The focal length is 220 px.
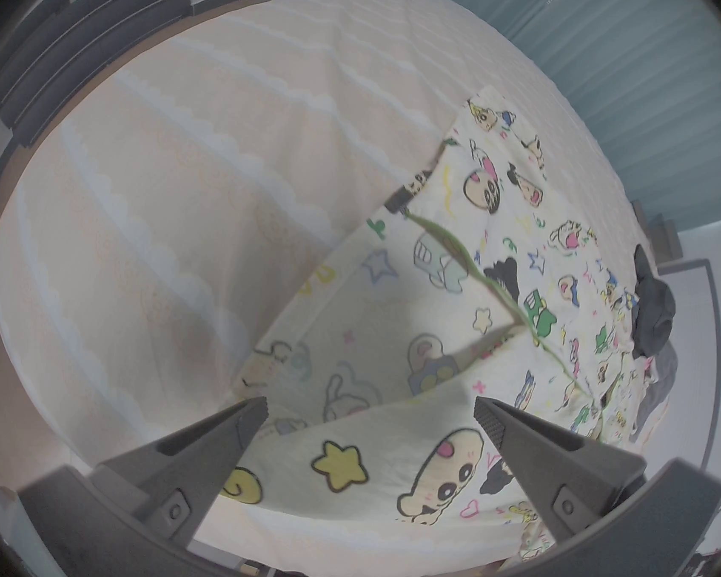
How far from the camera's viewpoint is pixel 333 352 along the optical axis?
4.55 inches

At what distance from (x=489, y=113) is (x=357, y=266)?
0.266 meters

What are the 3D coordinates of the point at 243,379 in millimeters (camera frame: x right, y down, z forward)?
(-60, 46, 99)

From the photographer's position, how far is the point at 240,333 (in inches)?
4.09

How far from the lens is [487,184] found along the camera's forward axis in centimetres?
14.4

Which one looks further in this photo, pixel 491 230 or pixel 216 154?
pixel 491 230

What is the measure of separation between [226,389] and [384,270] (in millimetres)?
109

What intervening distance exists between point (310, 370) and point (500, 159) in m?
0.268

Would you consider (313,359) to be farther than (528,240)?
No

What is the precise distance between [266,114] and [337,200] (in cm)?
9.2

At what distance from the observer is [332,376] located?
0.373ft

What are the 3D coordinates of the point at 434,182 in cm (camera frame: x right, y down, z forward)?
(5.2, -7.5, 14.0)

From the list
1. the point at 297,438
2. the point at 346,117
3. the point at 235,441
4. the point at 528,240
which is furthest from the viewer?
the point at 528,240

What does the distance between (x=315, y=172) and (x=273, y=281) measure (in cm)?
7.4

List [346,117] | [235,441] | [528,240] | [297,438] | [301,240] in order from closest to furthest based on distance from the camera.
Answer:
[235,441], [297,438], [301,240], [346,117], [528,240]

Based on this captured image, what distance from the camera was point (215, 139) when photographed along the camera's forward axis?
116 millimetres

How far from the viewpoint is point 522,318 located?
15.4 centimetres

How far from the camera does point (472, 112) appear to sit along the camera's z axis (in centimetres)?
19.4

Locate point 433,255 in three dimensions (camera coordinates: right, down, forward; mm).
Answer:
(49, -23, 144)

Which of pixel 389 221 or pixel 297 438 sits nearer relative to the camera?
pixel 297 438

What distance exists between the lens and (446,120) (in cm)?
18.0

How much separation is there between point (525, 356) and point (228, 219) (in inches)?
9.02

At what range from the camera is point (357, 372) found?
0.387 ft
